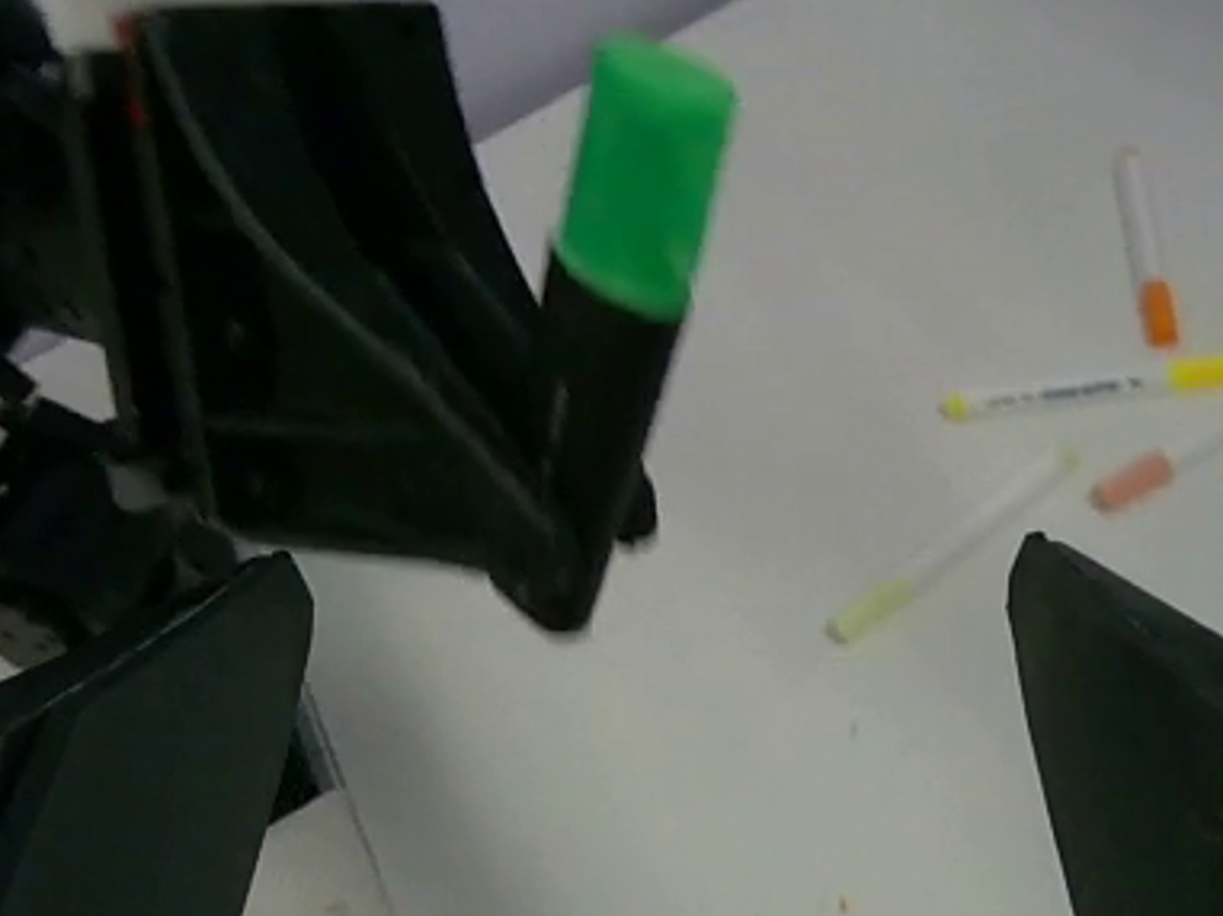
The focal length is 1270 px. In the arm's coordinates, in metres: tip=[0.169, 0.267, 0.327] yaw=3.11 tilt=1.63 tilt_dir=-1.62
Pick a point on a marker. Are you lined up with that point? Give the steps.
Marker: pixel (898, 590)
Where the gripper would land, going straight down: below the image
Gap right in the image ≈ 0.008 m
Gap up in the image ≈ 0.197 m
Image right, in the arm's axes = (cos(yaw), sin(yaw)) = (cos(3.11), sin(3.11)) = (-1.000, 0.032)
Image up, in the arm's axes = (-sin(yaw), cos(yaw)) = (-0.032, -1.000)
Move = gap right · image right + gap up · image up = 0.008 · (-1.000, 0.032) + 0.197 · (-0.032, -1.000) = (-0.014, -0.197) m
Target = tip + move = (0.169, 0.267) + (-0.014, -0.197) = (0.155, 0.070) m
Distance to move = √((-0.014)² + (-0.197)²) = 0.197 m
Lined up (within 0.02 m)? 0.197 ≥ 0.02, so no
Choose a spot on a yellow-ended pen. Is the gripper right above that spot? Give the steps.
Yellow-ended pen: pixel (1182, 376)
Where the gripper would land, going straight down: below the image
Gap right in the image ≈ 0.135 m
Gap up in the image ≈ 0.279 m
Image right, in the arm's axes = (cos(yaw), sin(yaw)) = (cos(3.11), sin(3.11)) = (-1.000, 0.032)
Image up, in the arm's axes = (-sin(yaw), cos(yaw)) = (-0.032, -1.000)
Move = gap right · image right + gap up · image up = 0.135 · (-1.000, 0.032) + 0.279 · (-0.032, -1.000) = (-0.144, -0.275) m
Target = tip + move = (0.169, 0.267) + (-0.144, -0.275) = (0.025, -0.008) m
Distance to move = √((-0.144)² + (-0.275)²) = 0.310 m
Lined up (within 0.02 m)? 0.310 ≥ 0.02, so no
